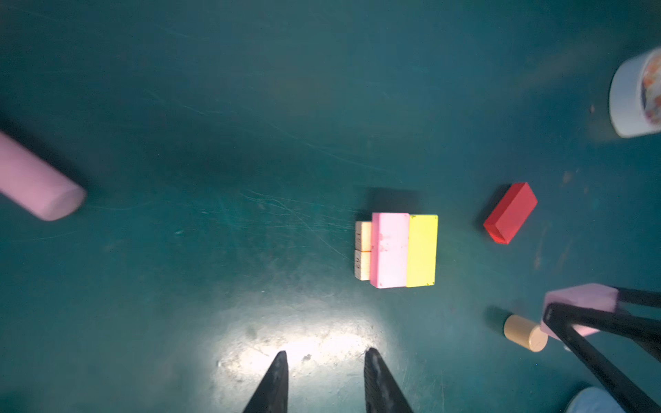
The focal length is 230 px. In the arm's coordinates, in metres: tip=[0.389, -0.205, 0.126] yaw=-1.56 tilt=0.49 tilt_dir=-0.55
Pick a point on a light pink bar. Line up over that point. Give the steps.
Light pink bar: pixel (389, 250)
Where the gripper would land: (288, 277)
Offset right in the picture ≈ 0.081 m
Offset up in the picture ≈ 0.023 m
Picture right, in the arm's axes = (cos(yaw), sin(yaw)) = (cos(-1.56), sin(-1.56)) = (0.011, -1.000)
Picture up, in the arm's axes = (-sin(yaw), cos(yaw)) = (1.000, 0.011)
Move = offset right × picture right + offset up × picture up = 0.081 × (0.011, -1.000) + 0.023 × (1.000, 0.011) = (0.024, -0.081) m
Target = tip + move = (0.389, -0.205) + (0.024, -0.081) = (0.413, -0.286) m
Length of the move = √(0.024² + (-0.081)²) = 0.084 m
Lined up already (within 0.02 m)? 0.084 ≥ 0.02, so no
